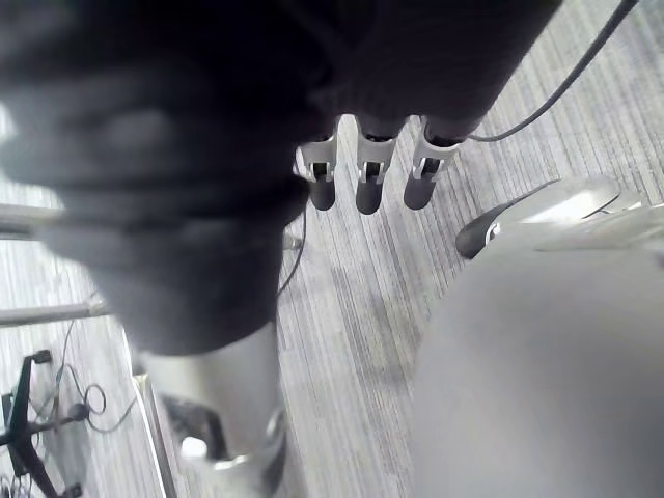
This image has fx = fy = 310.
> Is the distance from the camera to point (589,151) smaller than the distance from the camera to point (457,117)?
no
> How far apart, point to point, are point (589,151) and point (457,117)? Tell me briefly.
Straight line: 57.2 cm.
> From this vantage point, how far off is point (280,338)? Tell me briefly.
The camera is 75.2 cm from point (280,338).
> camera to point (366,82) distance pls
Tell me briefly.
The depth is 7.2 cm.
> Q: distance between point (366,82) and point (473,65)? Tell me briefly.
Just about 2.3 cm.
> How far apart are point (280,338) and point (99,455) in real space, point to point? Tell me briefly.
Roughly 84.6 cm in a straight line.
